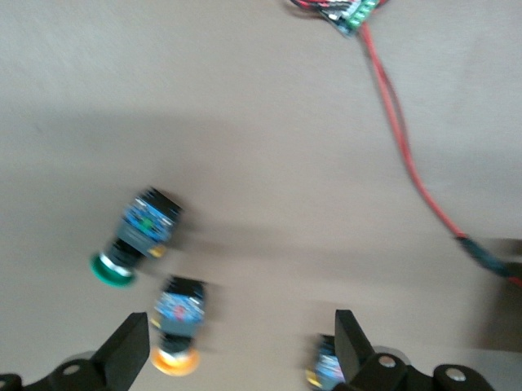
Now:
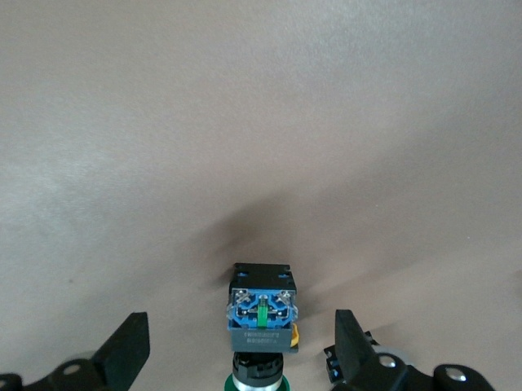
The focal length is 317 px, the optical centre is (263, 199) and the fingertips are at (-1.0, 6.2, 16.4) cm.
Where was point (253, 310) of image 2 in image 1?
[142, 218]
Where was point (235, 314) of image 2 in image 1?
[129, 212]
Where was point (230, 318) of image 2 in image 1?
[125, 213]
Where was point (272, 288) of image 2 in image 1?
[162, 213]
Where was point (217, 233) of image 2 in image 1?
[153, 163]
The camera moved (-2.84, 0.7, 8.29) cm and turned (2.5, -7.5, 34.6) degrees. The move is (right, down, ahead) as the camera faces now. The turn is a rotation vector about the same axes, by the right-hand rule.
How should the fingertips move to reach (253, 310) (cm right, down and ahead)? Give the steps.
Match in image 1: (142, 218)
Lens distortion: small
Without the rotation = (142, 218) rotated by (-2.5, 7.5, -34.6) degrees = (219, 282)
Parallax in x = 219 − 253 = -34 px
Pixels from centre = 219 − 263 = -44 px
Depth = (focal length × move right − pixels from centre × move ahead) ÷ parallax = (317 × (-2.84) − (-44) × 8.29) ÷ (-34) = (-900.28 − (-364.76)) ÷ (-34) = -535.52 ÷ (-34) = 15.8 cm
Right of the camera = (x − centre x) × depth ÷ focal length = (253 − 263) × 15.8 ÷ 317 = -0.5 cm
Down from the camera = (y − centre y) × depth ÷ focal length = (310 − 199) × 15.8 ÷ 317 = 5.5 cm
From the fingertips = (right, down, depth) − fingertips = (-0.5, 5.5, 15.8) − (-1.0, 6.2, 16.4) = (0.5, -0.7, -0.6) cm
Between the fingers? yes
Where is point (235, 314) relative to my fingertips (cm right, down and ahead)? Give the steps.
Match in image 1: (129, 212)
Lens distortion: small
Without the rotation = (129, 212) rotated by (-2.5, 7.5, -34.6) degrees = (206, 284)
Parallax in y = 284 − 314 = -30 px
Pixels from centre = 284 − 199 = 85 px
Depth = (focal length × move down − pixels from centre × move ahead) ÷ parallax = (317 × 0.7 − 85 × 8.29) ÷ (-30) = (221.9 − 704.65) ÷ (-30) = -482.75 ÷ (-30) = 16.1 cm
Right of the camera = (x − centre x) × depth ÷ focal length = (235 − 263) × 16.1 ÷ 317 = -1.4 cm
Down from the camera = (y − centre y) × depth ÷ focal length = (314 − 199) × 16.1 ÷ 317 = 5.8 cm
From the fingertips = (right, down, depth) − fingertips = (-1.4, 5.8, 16.1) − (-1.0, 6.2, 16.4) = (-0.4, -0.4, -0.3) cm
Between the fingers? yes
